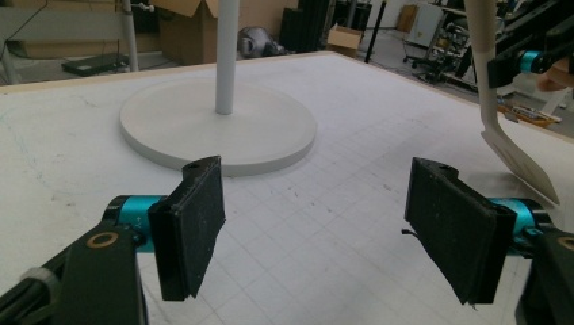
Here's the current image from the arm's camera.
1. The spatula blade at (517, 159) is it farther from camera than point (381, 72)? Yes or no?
No
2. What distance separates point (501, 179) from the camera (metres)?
0.33 m
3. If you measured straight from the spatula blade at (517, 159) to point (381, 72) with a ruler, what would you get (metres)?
0.39 m
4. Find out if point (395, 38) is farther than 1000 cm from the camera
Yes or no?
No
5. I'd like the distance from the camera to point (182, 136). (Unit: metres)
0.27 m
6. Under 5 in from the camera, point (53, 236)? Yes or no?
No
